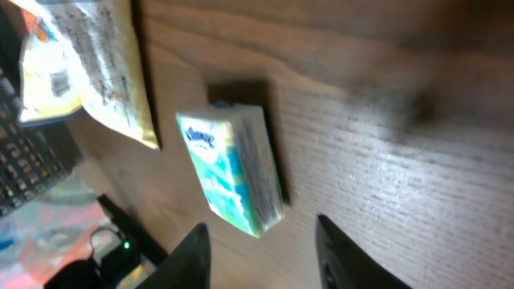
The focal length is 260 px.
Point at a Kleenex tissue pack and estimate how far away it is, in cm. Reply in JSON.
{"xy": [223, 132], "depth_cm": 12.1}
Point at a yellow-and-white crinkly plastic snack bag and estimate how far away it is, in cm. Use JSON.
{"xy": [81, 61], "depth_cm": 15.6}
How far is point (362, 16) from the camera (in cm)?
8.6
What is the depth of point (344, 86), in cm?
10.2
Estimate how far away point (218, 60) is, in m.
0.144
